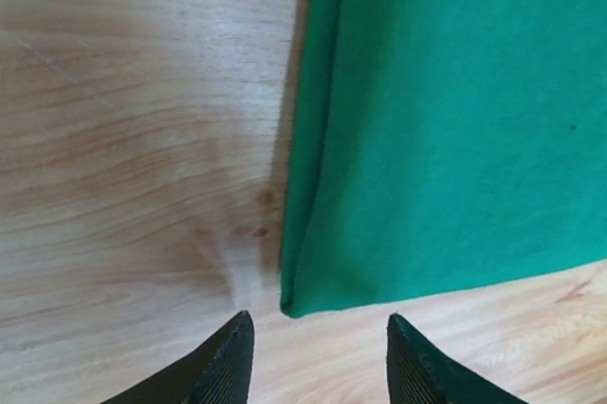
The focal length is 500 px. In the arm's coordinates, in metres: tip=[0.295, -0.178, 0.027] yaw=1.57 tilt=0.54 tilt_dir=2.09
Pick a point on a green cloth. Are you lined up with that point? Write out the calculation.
Green cloth: pixel (507, 107)
Where the gripper would land: (309, 319)
Offset right in the picture ≈ 0.062 m
Offset up in the picture ≈ 0.057 m
Picture right, in the arm's axes = (cos(yaw), sin(yaw)) = (cos(1.57), sin(1.57)) = (0.001, 1.000)
Picture up, in the arm's axes = (-sin(yaw), cos(yaw)) = (-1.000, 0.001)
Move = offset right * picture right + offset up * picture up = 0.062 * (0.001, 1.000) + 0.057 * (-1.000, 0.001) = (-0.057, 0.062) m
Target = tip + move = (0.295, -0.178) + (-0.057, 0.062) = (0.238, -0.116) m
Length of the move = sqrt((-0.057)^2 + 0.062^2) = 0.084 m
Lined up (within 0.02 m)? 0.084 >= 0.02, so no
